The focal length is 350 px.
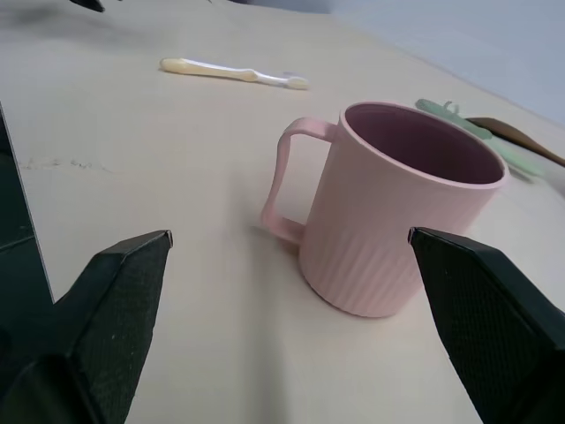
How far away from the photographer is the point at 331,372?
0.167m

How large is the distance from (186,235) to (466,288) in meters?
0.171

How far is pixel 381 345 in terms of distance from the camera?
183 mm

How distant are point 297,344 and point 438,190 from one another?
10.0 cm

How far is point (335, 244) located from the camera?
183mm

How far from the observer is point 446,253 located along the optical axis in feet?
0.276

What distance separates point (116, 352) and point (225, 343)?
0.109 m

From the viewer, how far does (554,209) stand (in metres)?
0.357

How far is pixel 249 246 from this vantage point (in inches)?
8.65

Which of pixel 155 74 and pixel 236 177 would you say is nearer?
pixel 236 177

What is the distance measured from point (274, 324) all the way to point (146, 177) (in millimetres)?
142

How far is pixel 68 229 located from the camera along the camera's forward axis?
0.658 feet

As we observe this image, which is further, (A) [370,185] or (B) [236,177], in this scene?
(B) [236,177]

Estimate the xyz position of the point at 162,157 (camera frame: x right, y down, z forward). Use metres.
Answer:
(-0.089, -0.042, 0.274)

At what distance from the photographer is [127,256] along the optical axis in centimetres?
7.3

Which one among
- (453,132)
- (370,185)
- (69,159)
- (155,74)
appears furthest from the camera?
(155,74)

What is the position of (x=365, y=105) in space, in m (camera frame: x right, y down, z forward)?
(0.047, -0.056, 0.183)

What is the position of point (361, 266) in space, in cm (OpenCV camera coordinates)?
(4.3, 2.8, 17.5)

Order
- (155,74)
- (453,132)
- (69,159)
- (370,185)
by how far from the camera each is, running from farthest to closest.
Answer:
(155,74) → (69,159) → (453,132) → (370,185)

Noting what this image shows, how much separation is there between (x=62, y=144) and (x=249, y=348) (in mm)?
209

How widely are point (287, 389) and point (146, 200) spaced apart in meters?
0.149

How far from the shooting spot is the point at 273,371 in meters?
0.162

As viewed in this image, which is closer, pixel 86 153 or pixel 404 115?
pixel 404 115
